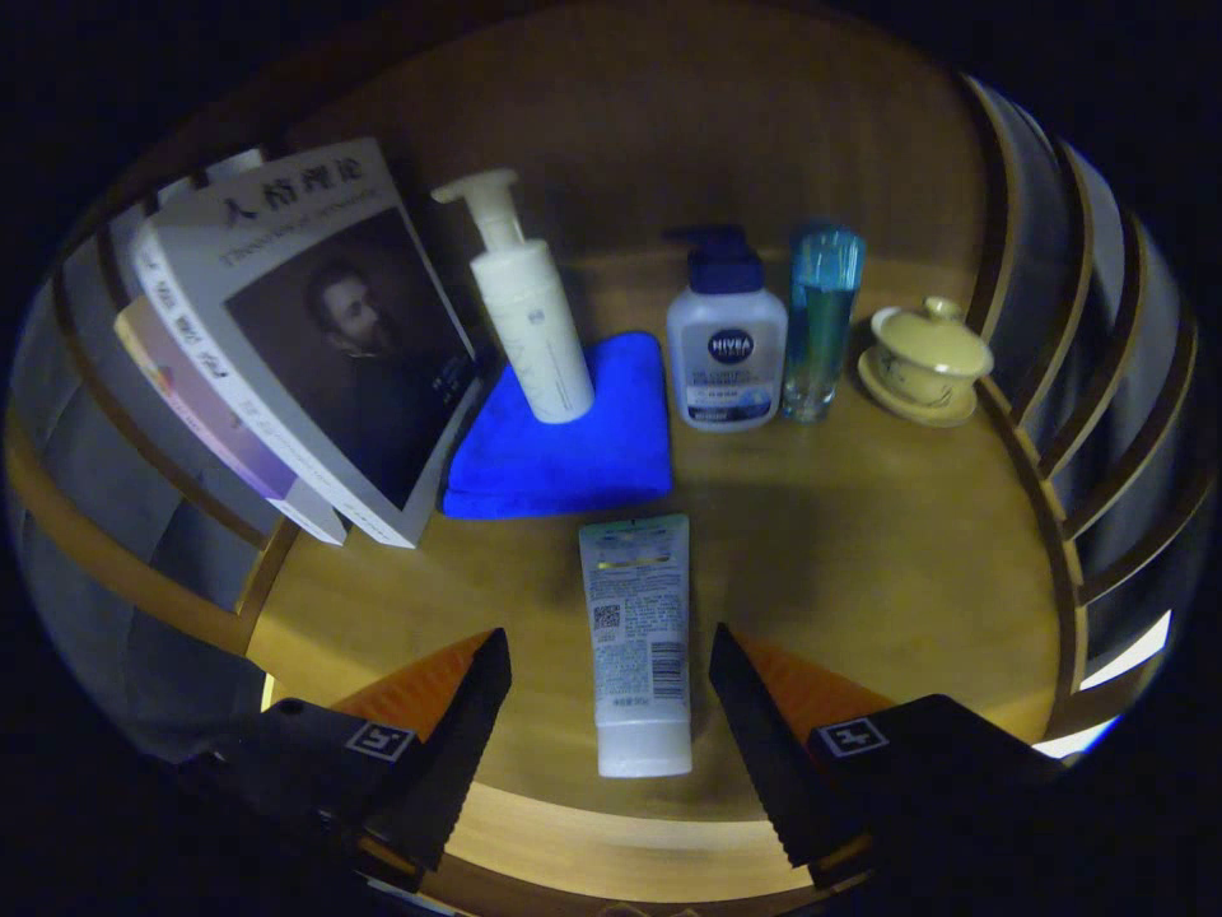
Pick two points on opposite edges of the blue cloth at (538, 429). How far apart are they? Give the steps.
Actual span ~ 12.6 cm
Endpoints: (465, 437), (666, 416)
Apparent span = sqrt((666 - 465)**2 + (437 - 416)**2) = 202 px
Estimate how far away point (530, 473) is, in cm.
22.7
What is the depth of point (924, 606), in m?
0.154
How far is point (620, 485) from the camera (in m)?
0.219
